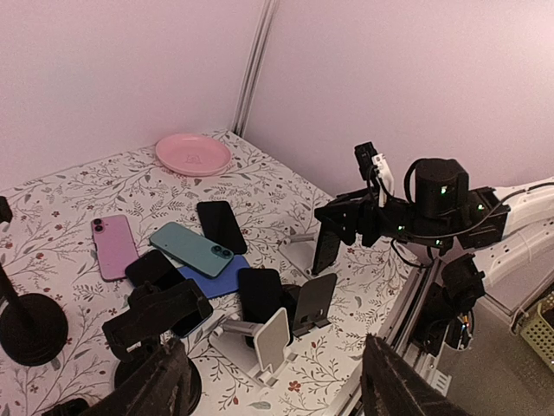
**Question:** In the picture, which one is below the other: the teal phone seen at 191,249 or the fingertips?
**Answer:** the fingertips

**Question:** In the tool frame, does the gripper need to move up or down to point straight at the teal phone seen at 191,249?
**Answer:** down

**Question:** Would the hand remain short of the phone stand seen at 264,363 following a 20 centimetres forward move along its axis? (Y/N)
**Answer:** N

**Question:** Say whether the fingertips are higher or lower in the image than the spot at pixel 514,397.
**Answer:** higher

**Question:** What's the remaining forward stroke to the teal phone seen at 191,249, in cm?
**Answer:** 34.8

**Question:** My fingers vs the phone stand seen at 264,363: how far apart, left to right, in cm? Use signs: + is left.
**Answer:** +1.3

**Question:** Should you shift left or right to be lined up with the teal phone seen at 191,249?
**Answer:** left

